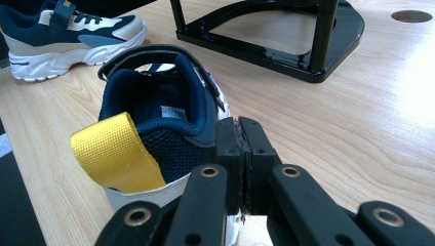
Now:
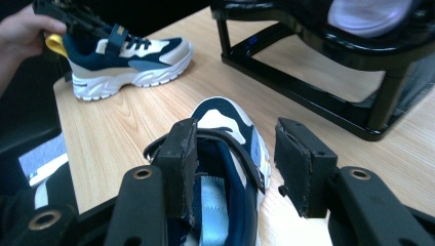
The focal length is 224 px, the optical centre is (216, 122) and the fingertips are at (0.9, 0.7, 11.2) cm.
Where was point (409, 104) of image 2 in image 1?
[344, 50]
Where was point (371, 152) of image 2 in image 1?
[316, 90]
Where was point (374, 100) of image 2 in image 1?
[314, 41]
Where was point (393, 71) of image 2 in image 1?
[323, 6]
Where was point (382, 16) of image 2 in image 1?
out of view
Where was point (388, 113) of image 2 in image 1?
[326, 54]
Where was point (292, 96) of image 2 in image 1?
[245, 58]
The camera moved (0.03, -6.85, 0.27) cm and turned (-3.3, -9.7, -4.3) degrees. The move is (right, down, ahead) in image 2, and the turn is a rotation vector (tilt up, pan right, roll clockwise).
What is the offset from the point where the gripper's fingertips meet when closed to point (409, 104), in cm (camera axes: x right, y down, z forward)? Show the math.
In image 1: (344, 50)
Lens distortion: small
Without the rotation = (344, 50) rotated by (3.3, 9.7, 4.3) degrees = (411, 38)
Parallax in y = 38 − 104 = -66 px
Pixels from centre = 38 − 122 = -84 px
Depth = (focal length × move down − pixels from centre × move ahead) / parallax = (224 × (-6.85) − (-84) × 0.27) / (-66) = (-1534.4 − (-22.68)) / (-66) = -1511.72 / (-66) = 22.9 cm
Right of the camera ≈ 20.0 cm
Down from the camera ≈ -1.9 cm
From the fingertips = (right, down, depth) − fingertips = (20.0, -1.9, 22.9) − (0.9, 0.7, 11.2) = (19.1, -2.6, 11.7) cm
Between the fingers? no
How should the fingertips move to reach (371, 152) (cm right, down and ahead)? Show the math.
In image 1: (316, 90)
Lens distortion: small
Without the rotation = (316, 90) rotated by (3.3, 9.7, 4.3) degrees = (370, 83)
Parallax in y = 83 − 152 = -69 px
Pixels from centre = 83 − 122 = -39 px
Depth = (focal length × move down − pixels from centre × move ahead) / parallax = (224 × (-6.85) − (-39) × 0.27) / (-69) = (-1534.4 − (-10.53)) / (-69) = -1523.87 / (-69) = 22.1 cm
Right of the camera ≈ 15.5 cm
Down from the camera ≈ 2.9 cm
From the fingertips = (right, down, depth) − fingertips = (15.5, 2.9, 22.1) − (0.9, 0.7, 11.2) = (14.6, 2.2, 10.9) cm
Between the fingers? no
